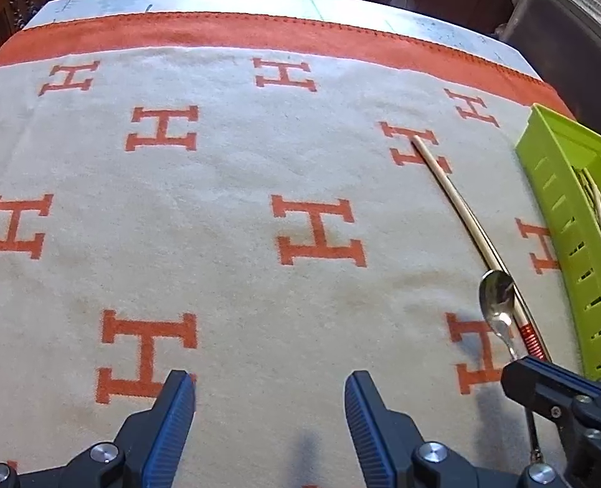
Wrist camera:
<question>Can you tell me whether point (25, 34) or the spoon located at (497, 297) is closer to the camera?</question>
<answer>The spoon located at (497, 297).</answer>
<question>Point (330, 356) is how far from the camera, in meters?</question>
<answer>~0.170 m.</answer>
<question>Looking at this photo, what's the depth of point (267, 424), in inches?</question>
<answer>~5.9 in.</answer>
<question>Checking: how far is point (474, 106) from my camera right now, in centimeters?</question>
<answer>~31.4 cm.</answer>
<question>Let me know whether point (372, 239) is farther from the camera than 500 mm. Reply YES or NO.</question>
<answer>NO.</answer>
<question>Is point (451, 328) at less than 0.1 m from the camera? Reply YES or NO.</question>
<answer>NO.</answer>
